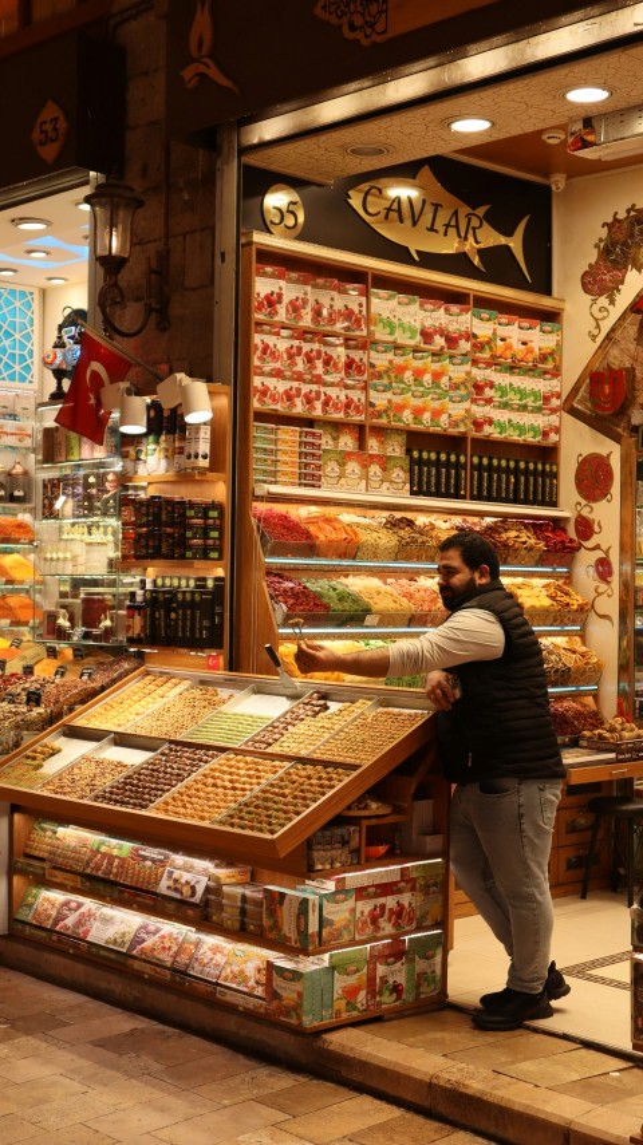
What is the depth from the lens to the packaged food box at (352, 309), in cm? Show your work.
Edges: (352, 284), (352, 333)
True size parallel to the image plane: about 28.4 cm
Size in pixels = 333 - 284 = 49 px
Focal length: about 1400 px
Depth = focal length * true size / size in pixels = 1400 * 28.4 / 49 = 811.4 cm
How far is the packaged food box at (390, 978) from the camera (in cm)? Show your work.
Edges: (391, 939), (390, 1006)
True size parallel to the image plane: about 25.4 cm
Size in pixels = sqrt((391 - 390)^2 + (1006 - 939)^2) = 67 px
Depth = focal length * true size / size in pixels = 1400 * 25.4 / 67 = 530.7 cm
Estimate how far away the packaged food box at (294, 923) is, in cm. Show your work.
Edges: (291, 889), (291, 948)
True size parallel to the image plane: about 21.7 cm
Size in pixels = 948 - 889 = 59 px
Depth = focal length * true size / size in pixels = 1400 * 21.7 / 59 = 514.9 cm
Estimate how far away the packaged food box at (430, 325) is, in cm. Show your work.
Edges: (431, 300), (432, 350)
True size parallel to the image plane: about 30.4 cm
Size in pixels = sqrt((432 - 431)^2 + (350 - 300)^2) = 50 px
Depth = focal length * true size / size in pixels = 1400 * 30.4 / 50 = 851.2 cm
